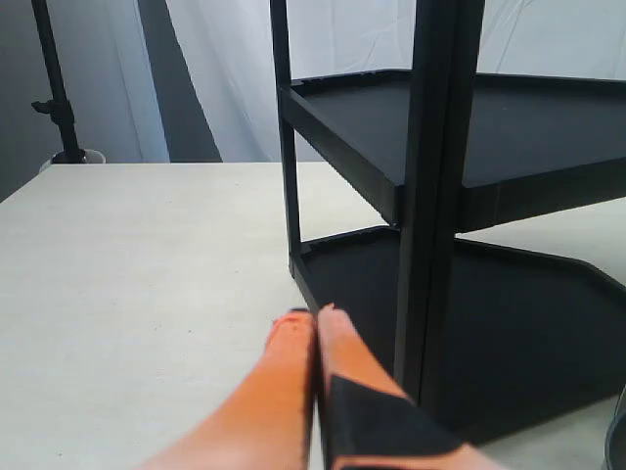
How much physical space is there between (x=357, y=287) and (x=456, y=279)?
3.75 inches

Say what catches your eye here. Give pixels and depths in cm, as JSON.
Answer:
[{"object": "black rack", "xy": [440, 225], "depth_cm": 20.5}, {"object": "dark stand", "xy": [58, 88], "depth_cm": 82.4}]

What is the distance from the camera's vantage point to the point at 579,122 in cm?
29.6

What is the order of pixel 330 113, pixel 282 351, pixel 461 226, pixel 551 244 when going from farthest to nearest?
1. pixel 551 244
2. pixel 330 113
3. pixel 461 226
4. pixel 282 351

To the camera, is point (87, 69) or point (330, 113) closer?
point (330, 113)

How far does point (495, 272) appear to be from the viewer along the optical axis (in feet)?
1.53

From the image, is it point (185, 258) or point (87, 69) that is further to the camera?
point (87, 69)

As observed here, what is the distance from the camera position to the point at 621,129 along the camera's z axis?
0.28m

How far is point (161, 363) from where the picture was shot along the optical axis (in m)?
0.39

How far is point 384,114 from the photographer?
1.110 ft

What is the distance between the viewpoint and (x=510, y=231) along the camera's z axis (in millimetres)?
556

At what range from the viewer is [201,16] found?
0.87 meters

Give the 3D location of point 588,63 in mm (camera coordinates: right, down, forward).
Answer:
(468, -253, 821)

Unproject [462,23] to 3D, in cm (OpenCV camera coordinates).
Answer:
(5.4, -6.8, 17.4)

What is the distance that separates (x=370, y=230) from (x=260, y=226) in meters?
0.14

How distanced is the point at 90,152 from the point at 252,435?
943 mm

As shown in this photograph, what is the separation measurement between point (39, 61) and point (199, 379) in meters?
0.94

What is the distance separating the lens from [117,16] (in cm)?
97.8
